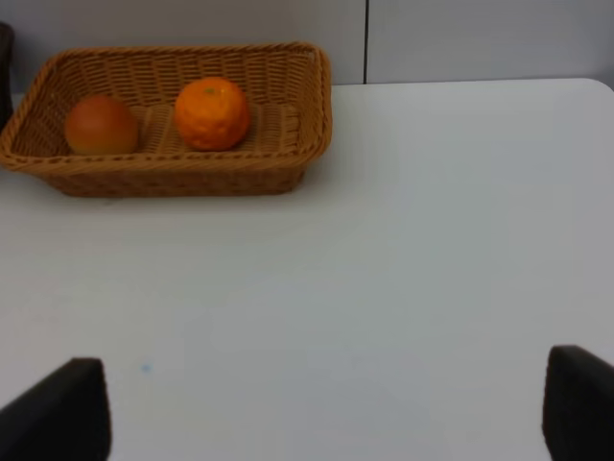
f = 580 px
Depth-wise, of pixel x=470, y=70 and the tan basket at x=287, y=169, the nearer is the tan basket at x=287, y=169.
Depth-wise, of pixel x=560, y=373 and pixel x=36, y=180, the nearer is pixel x=560, y=373.
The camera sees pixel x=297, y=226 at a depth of 52.3 centimeters.
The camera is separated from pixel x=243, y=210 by 53.8 centimeters.
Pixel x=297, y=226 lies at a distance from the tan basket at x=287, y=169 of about 5.5 centimeters.
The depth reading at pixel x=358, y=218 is 52.6 centimeters.
